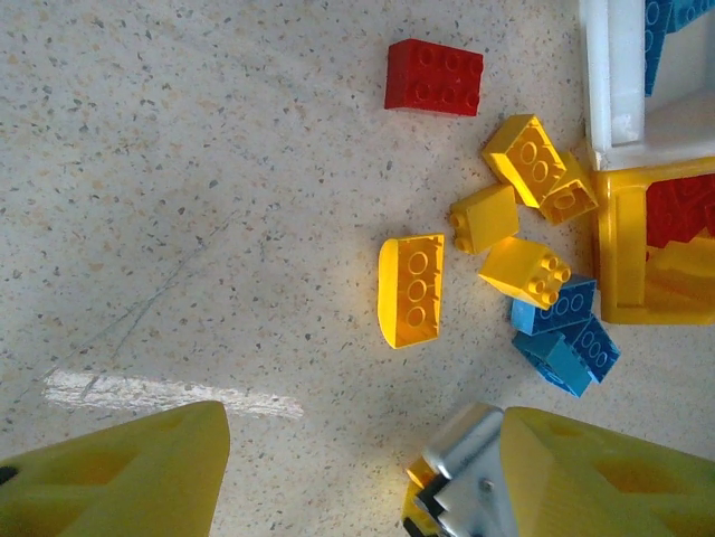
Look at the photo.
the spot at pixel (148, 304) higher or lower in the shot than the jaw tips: higher
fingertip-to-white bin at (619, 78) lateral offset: right 14.9 cm
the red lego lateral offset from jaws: right 3.5 cm
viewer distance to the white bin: 25.4 cm
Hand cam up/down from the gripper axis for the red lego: up
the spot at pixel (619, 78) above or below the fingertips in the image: above
